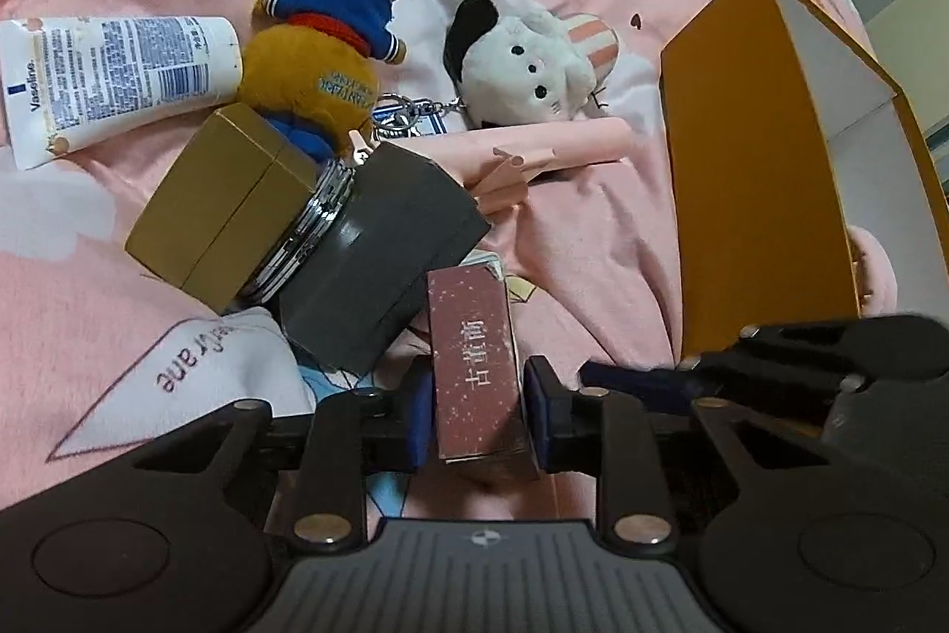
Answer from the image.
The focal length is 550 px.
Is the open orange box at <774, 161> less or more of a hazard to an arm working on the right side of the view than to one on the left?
More
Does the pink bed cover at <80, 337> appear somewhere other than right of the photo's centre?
Yes
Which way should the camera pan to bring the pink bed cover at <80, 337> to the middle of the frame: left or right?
Left
